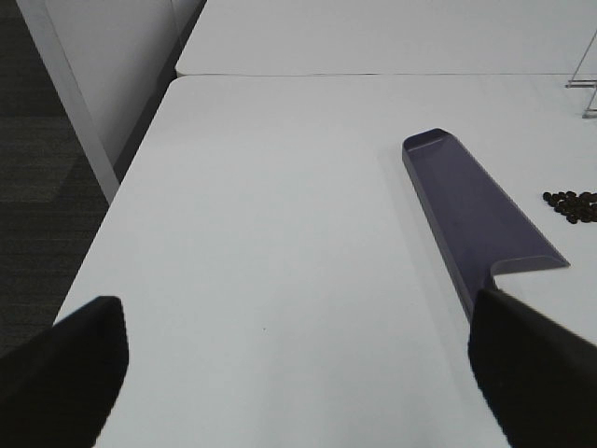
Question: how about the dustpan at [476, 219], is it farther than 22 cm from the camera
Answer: yep

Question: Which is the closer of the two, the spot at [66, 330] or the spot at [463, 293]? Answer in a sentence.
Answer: The spot at [66, 330] is nearer the lens.

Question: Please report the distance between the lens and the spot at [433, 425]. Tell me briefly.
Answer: 34.5 cm from the camera.

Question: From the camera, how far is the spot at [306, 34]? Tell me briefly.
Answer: Estimated at 73.4 cm.

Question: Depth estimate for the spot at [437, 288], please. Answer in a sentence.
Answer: I'd say 42.3 cm.

